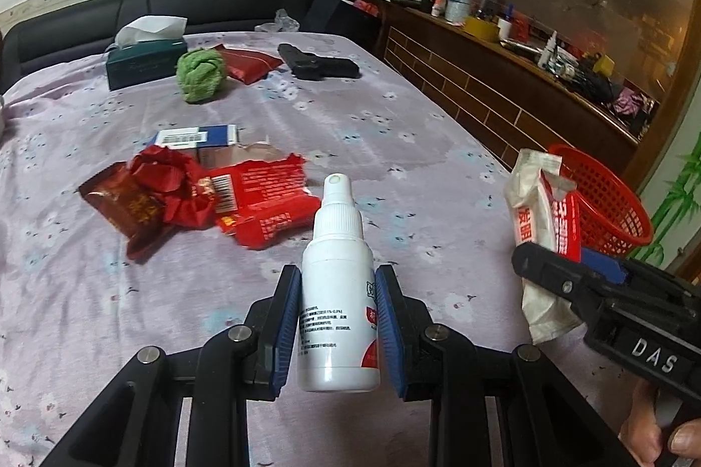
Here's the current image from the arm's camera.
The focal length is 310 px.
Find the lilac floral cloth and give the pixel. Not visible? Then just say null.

(416, 140)

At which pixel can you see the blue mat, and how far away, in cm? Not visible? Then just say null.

null

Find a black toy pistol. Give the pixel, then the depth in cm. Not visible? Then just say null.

(318, 64), 47.1 centimetres

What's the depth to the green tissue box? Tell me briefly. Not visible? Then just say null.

The camera is 38.0 centimetres from the green tissue box.

